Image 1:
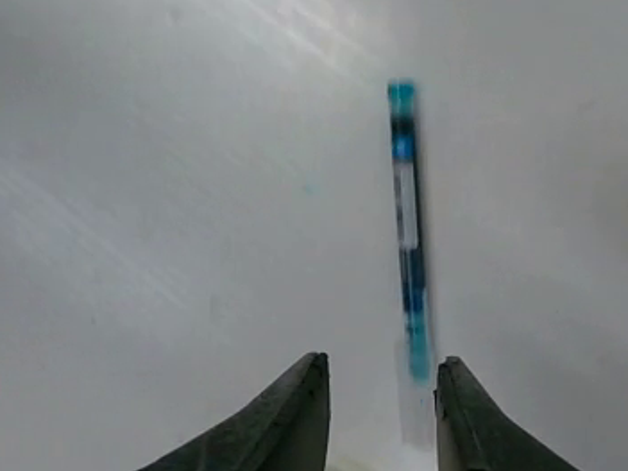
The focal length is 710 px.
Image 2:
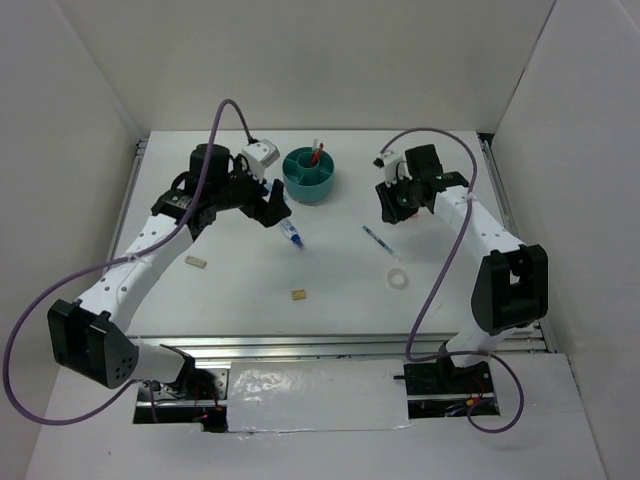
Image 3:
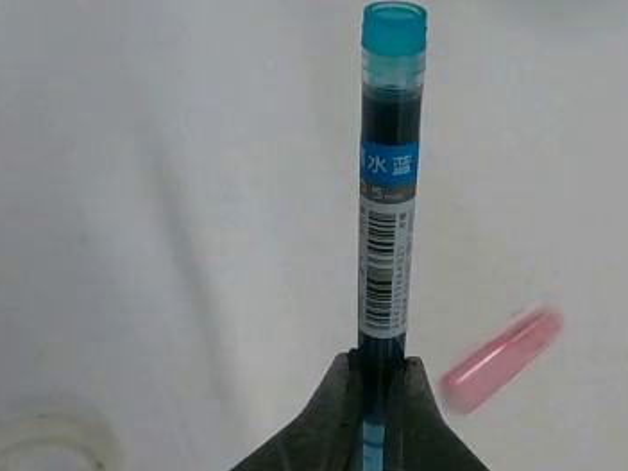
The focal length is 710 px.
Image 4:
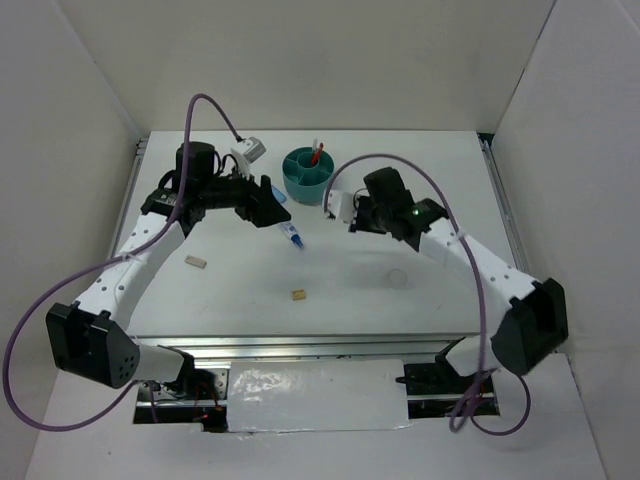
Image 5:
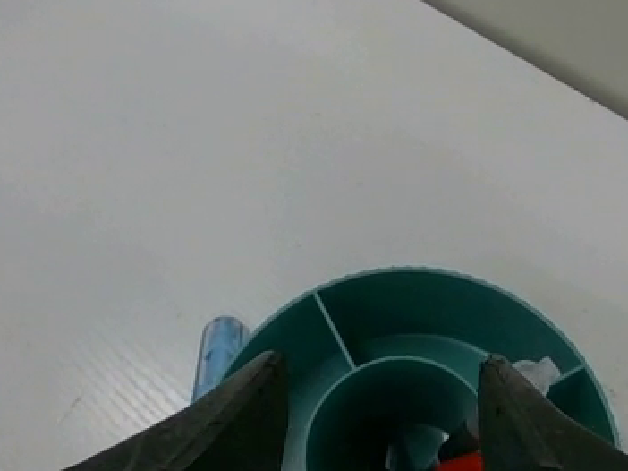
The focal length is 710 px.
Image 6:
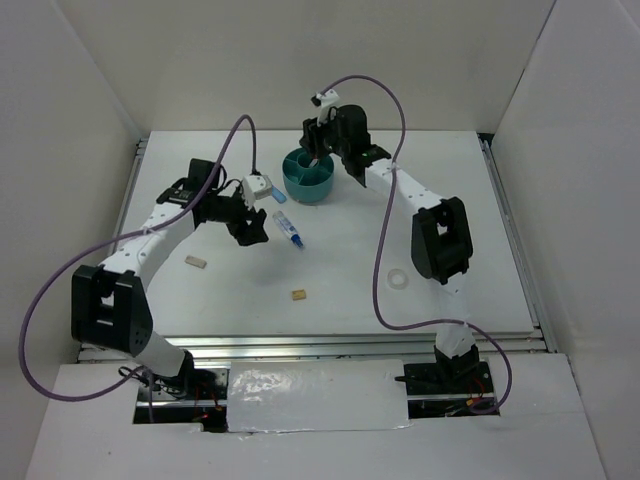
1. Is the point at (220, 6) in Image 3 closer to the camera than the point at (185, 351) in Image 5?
yes
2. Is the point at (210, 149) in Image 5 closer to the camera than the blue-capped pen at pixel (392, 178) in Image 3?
no
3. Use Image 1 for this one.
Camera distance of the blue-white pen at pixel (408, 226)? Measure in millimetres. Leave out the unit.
262
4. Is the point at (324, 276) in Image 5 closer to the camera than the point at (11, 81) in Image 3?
no
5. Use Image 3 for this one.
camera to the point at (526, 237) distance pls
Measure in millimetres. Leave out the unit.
389
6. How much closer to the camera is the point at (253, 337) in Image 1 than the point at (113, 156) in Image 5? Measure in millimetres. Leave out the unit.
147
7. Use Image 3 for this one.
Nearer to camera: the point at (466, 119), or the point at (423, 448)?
point at (423, 448)
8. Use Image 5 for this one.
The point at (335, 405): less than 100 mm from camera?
no
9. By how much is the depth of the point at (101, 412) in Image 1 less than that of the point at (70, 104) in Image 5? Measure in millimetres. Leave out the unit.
151
